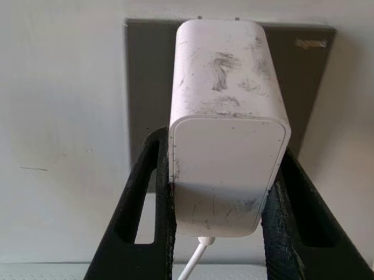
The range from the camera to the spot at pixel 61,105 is 164 mm.
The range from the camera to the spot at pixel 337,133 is 187 mm.
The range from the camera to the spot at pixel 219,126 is 89 mm.
